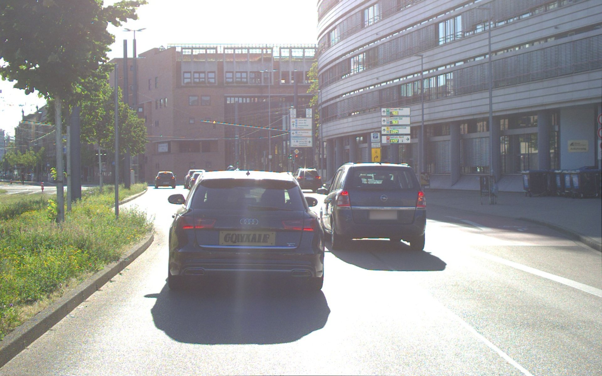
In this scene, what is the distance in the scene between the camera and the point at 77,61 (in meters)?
17.7

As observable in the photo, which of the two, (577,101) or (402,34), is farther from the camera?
(402,34)

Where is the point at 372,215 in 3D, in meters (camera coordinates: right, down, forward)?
(1.29, 0.55, 18.97)

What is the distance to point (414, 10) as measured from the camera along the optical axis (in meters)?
73.5

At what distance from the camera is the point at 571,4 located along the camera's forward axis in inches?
2022

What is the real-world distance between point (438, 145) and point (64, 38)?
183ft

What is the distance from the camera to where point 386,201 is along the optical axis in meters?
18.9

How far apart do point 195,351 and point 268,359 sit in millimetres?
663

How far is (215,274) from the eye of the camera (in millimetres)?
11570

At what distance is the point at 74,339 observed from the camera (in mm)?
9641

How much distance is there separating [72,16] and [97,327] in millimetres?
8212

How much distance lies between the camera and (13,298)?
964cm

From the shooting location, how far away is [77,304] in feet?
36.3

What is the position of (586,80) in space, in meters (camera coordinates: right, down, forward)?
(13.29, -4.74, 49.59)

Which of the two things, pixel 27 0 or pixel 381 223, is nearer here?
pixel 27 0

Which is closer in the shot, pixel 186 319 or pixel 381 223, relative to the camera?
pixel 186 319

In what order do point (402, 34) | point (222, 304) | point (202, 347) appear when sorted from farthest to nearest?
point (402, 34) → point (222, 304) → point (202, 347)

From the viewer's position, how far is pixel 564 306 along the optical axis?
1253 cm

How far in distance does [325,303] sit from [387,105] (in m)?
67.5

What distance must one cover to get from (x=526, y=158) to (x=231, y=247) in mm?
49413

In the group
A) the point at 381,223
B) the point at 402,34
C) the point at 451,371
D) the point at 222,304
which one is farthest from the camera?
the point at 402,34

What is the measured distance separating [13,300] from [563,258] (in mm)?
12428

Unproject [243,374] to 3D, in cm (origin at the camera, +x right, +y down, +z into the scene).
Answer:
(-42, 144, 816)
